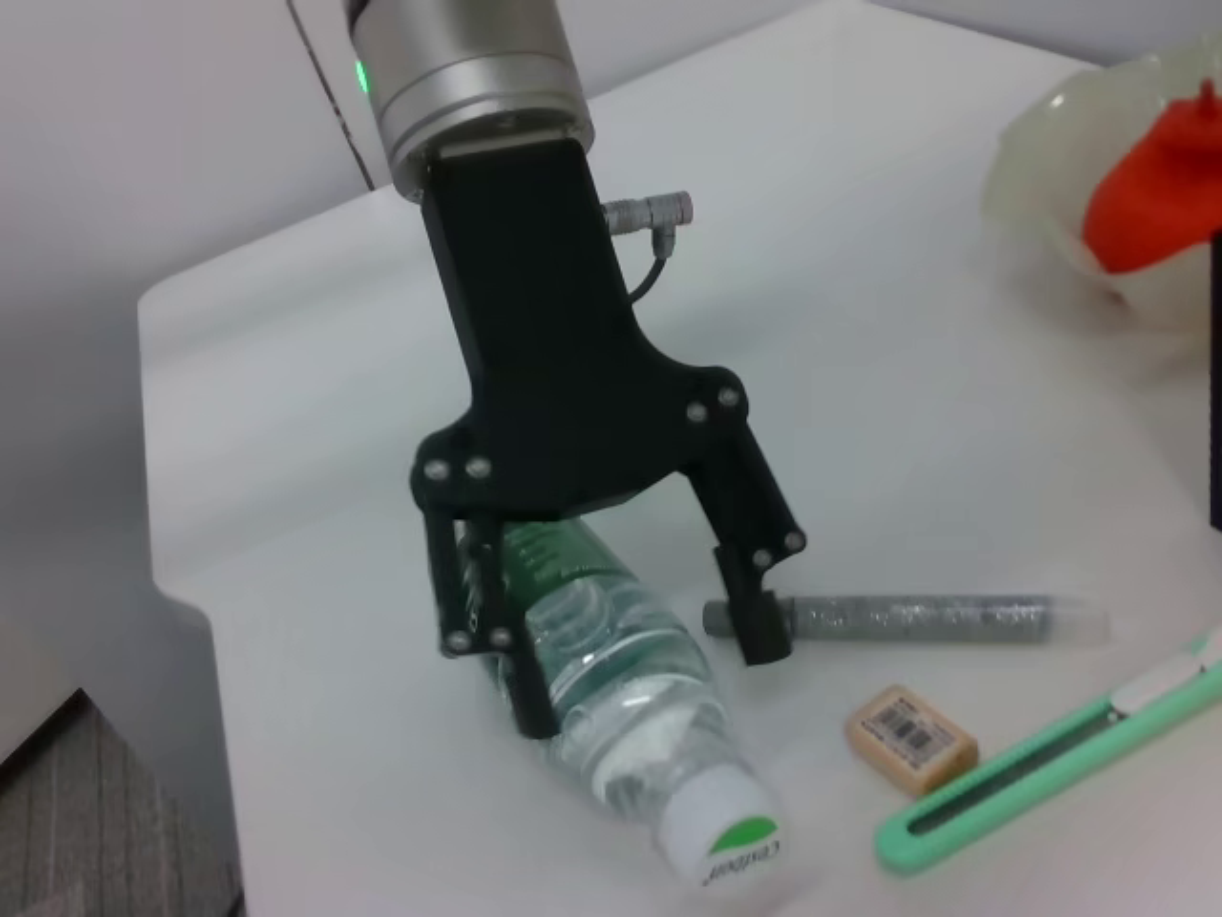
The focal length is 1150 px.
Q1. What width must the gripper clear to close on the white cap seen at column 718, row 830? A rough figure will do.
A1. About 3 centimetres.

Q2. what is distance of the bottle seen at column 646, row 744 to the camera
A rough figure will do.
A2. About 32 centimetres.

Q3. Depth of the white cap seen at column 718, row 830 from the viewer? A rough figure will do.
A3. About 30 centimetres.

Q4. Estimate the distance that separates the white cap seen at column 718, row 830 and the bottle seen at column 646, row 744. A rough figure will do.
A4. About 3 centimetres.

